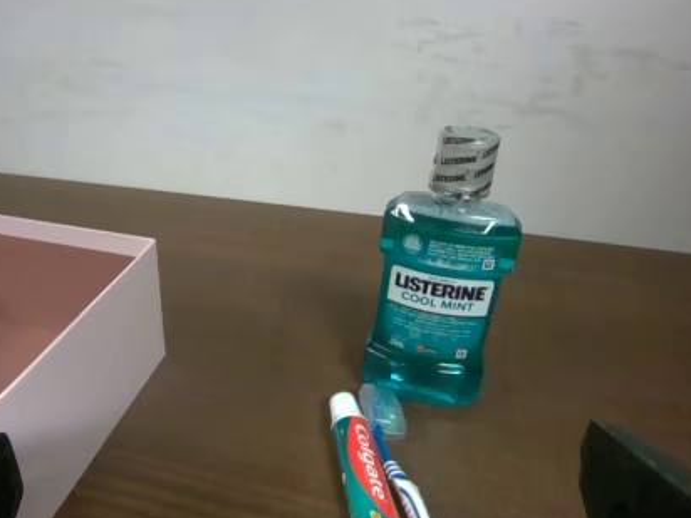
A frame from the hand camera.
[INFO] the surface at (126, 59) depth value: 57.7 cm
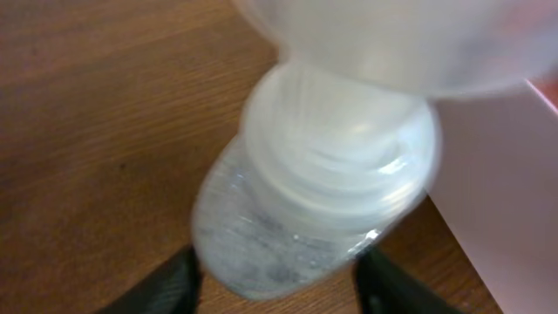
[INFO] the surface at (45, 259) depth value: 16.7 cm
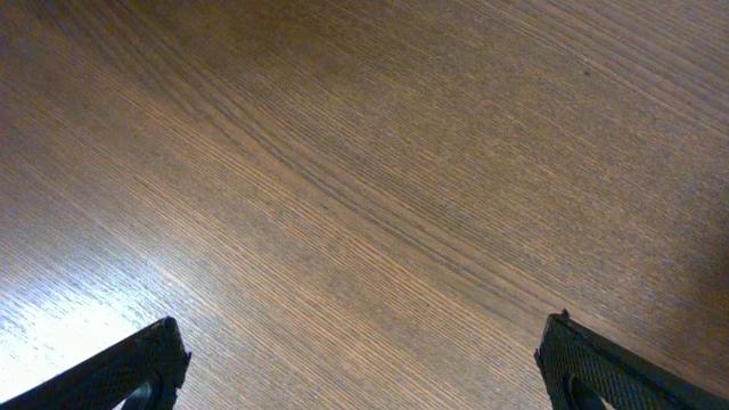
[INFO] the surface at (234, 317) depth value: 24.6 cm
